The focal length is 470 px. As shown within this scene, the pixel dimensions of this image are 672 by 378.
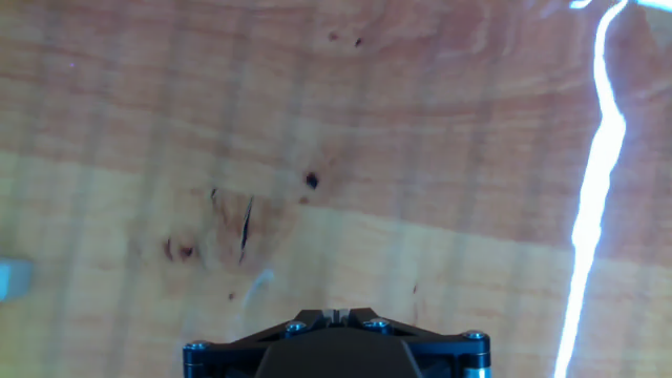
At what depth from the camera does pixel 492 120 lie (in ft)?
0.996

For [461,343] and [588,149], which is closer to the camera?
[461,343]

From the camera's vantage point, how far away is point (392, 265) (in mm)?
302

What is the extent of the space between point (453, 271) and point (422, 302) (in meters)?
0.028

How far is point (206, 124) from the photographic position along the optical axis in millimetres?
300

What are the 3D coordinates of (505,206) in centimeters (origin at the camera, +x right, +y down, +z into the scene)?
(10.6, 0.7, 30.3)

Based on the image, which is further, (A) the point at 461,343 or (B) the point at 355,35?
(B) the point at 355,35

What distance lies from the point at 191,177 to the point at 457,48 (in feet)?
0.616

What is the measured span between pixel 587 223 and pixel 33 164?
35.3 centimetres

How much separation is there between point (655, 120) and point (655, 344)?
0.145m

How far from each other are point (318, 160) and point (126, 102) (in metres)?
0.126

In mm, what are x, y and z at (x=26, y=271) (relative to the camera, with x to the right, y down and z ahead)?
(-196, 47, 297)

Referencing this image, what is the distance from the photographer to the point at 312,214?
0.301m

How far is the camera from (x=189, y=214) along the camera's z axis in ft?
0.984

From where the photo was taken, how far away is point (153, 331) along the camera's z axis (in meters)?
0.299

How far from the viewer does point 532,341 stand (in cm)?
30.3

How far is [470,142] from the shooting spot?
30.3 cm

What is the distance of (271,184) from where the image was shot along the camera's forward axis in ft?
0.988

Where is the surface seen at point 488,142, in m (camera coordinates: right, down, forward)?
(0.095, -0.034, 0.304)
